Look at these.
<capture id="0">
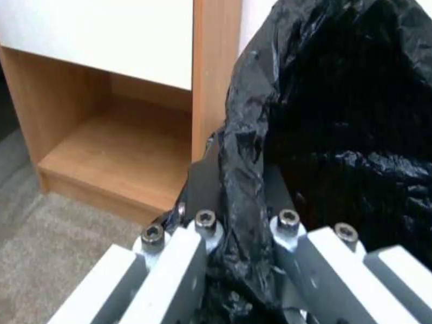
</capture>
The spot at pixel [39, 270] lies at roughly four hundred eighty-nine millimetres from the camera.
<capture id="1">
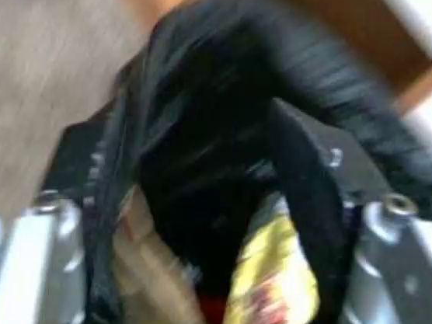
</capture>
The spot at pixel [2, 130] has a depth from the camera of three hundred ninety-eight millimetres.
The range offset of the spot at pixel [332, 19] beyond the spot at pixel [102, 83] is two hundred two millimetres.
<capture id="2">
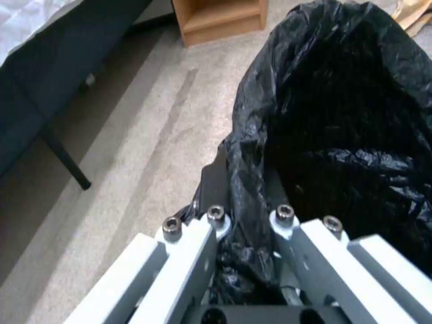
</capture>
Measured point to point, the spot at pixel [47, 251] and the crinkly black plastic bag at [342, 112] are seven hundred thirteen millimetres apart.
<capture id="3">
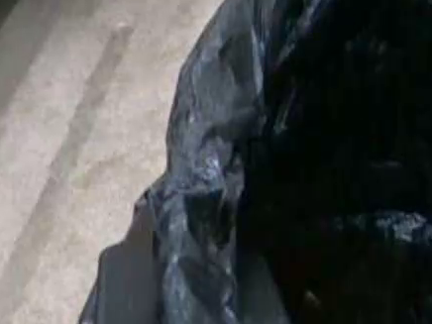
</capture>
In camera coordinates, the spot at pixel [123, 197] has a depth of six hundred forty-six millimetres.
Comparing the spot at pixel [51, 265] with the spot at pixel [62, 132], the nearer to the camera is the spot at pixel [51, 265].
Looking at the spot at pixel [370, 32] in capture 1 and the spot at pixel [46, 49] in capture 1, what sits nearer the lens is the spot at pixel [46, 49] in capture 1.
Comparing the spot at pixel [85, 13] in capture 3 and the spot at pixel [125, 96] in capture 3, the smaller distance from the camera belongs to the spot at pixel [125, 96] in capture 3.
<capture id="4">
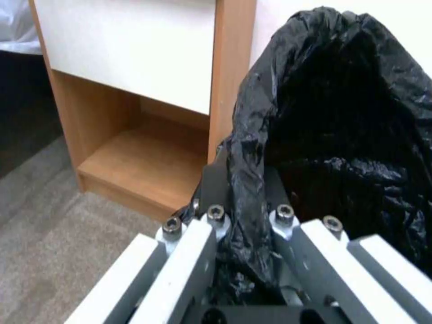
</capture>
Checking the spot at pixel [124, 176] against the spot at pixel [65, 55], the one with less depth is the spot at pixel [65, 55].
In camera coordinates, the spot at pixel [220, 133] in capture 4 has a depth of four hundred thirty-six millimetres.
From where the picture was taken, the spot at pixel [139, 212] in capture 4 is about five hundred ninety-five millimetres away.
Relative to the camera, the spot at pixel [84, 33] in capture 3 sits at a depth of nine hundred seventy millimetres.
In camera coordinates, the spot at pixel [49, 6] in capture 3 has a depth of one thousand eighty-six millimetres.
